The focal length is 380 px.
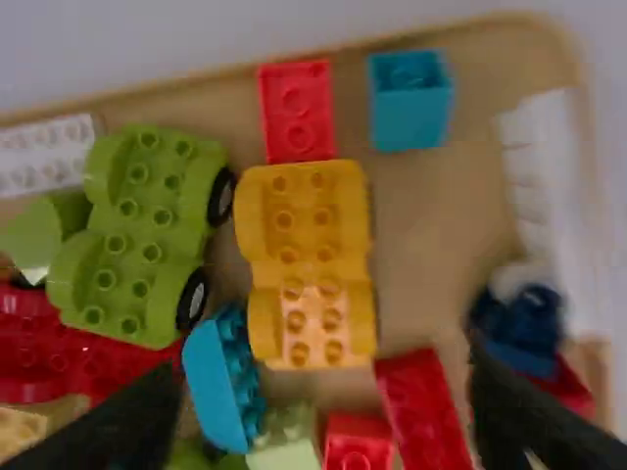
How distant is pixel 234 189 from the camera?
0.181 meters

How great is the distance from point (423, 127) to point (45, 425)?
9.21 inches

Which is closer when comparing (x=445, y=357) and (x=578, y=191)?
(x=578, y=191)

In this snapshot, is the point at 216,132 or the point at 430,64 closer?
the point at 430,64

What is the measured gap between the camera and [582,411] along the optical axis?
0.547 ft

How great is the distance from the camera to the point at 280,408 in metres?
0.198

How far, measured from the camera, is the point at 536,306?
157 millimetres

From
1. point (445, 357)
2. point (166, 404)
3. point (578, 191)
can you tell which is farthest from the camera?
point (445, 357)

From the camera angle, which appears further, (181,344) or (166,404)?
(181,344)

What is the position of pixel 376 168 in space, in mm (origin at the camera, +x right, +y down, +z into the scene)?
(27, -34, 187)

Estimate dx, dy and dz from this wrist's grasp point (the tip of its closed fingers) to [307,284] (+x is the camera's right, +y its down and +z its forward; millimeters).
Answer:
(-7, -14, 74)

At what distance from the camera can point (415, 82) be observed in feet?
0.525

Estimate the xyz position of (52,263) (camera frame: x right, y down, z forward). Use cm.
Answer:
(-11.7, 1.1, 16.5)

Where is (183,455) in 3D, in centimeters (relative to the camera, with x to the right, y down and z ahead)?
(-6.9, 10.9, 19.0)

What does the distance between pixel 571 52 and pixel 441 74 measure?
72 millimetres

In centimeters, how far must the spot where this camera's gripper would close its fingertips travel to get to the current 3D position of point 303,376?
11.5

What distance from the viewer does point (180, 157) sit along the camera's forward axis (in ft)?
0.560

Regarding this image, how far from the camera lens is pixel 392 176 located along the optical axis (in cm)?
18.7

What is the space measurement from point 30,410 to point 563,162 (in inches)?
10.71

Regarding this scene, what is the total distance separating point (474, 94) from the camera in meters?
0.180

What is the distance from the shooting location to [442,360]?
0.197m

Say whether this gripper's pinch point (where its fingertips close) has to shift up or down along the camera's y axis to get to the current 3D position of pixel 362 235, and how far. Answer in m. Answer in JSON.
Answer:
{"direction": "up", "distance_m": 0.036}

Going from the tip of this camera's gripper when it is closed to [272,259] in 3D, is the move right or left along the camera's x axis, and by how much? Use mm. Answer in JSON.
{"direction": "left", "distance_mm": 22}

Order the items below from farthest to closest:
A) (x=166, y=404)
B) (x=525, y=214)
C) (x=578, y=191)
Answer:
(x=525, y=214)
(x=578, y=191)
(x=166, y=404)

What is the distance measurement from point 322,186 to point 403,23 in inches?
3.55

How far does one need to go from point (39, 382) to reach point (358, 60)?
0.213m

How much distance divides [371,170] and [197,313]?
0.351 feet
